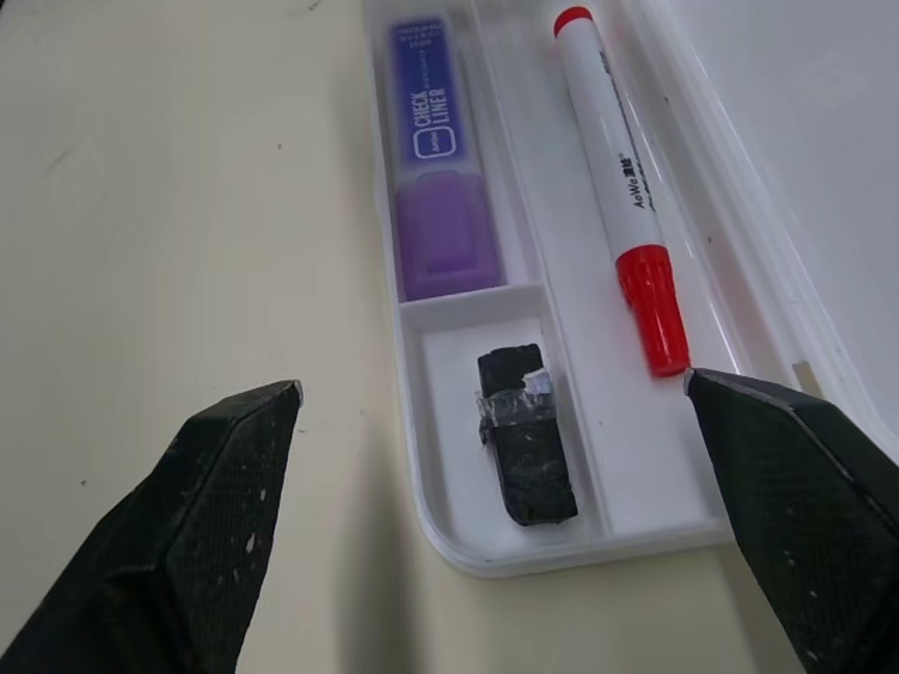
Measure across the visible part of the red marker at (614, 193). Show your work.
Physical size ≈ 1.4 cm
Opposite edges: (597, 198), (646, 185)
Apparent size = √((646 - 597)² + (198 - 185)²) = 51 px
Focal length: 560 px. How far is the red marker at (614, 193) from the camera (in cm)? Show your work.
Distance = focal length × physical size / apparent size = 560 × 1.4 / 51 = 15.4 cm
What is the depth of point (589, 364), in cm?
14.4
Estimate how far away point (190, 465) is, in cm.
6.8
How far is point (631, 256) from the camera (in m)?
0.144
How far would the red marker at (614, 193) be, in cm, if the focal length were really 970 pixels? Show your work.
Distance = focal length × physical size / apparent size = 970 × 1.4 / 51 = 26.6 cm
